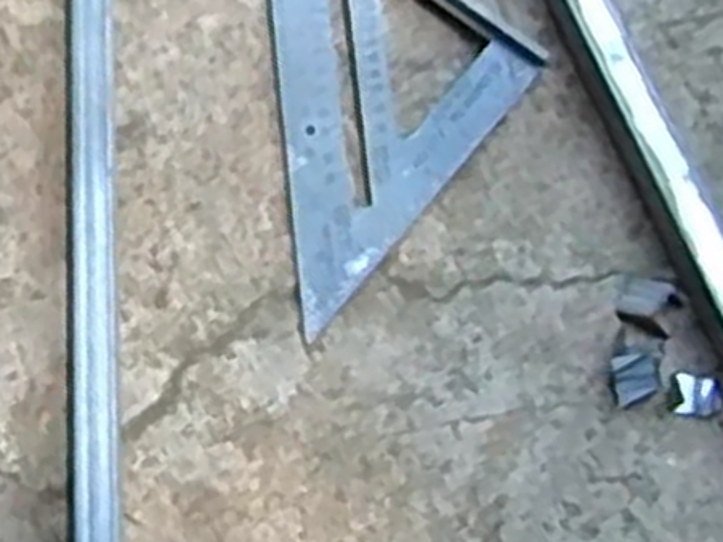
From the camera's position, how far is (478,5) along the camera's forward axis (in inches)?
24.13

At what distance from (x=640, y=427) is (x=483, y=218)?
119 millimetres

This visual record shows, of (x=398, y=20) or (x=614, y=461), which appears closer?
(x=614, y=461)

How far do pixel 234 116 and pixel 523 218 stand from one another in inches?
5.80

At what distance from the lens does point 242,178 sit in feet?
1.908

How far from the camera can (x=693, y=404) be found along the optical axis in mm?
562

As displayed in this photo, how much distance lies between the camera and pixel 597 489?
21.65 inches

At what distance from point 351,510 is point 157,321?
124 millimetres

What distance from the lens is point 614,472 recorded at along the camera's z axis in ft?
1.813

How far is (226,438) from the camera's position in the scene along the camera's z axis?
1.784 feet

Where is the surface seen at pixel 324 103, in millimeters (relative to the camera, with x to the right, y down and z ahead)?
(-19, -81, 592)

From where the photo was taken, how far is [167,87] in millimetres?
591

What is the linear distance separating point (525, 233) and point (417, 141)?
6.7cm

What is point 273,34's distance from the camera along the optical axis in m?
0.604

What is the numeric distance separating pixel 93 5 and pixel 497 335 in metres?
0.250

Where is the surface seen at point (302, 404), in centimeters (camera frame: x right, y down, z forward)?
(-2.8, 6.1, 55.2)

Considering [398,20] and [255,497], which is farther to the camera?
[398,20]

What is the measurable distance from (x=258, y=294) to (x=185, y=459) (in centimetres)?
8.5

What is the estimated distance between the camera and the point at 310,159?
0.584m

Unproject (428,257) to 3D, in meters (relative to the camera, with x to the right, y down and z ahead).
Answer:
(0.030, -0.006, 0.579)
